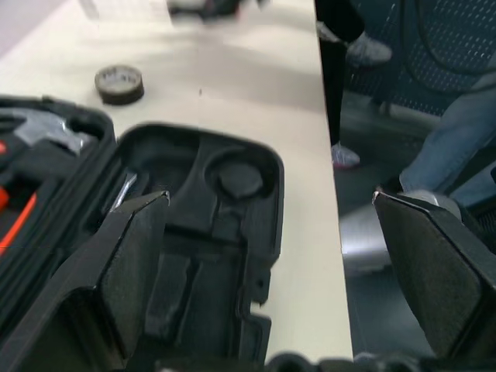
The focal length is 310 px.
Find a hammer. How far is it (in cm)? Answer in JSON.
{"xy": [40, 124], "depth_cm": 25.6}
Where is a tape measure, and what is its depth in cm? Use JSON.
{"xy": [119, 81], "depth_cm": 32.4}
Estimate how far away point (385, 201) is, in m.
0.098
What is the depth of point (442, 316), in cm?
7.0
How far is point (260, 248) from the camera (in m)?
0.202
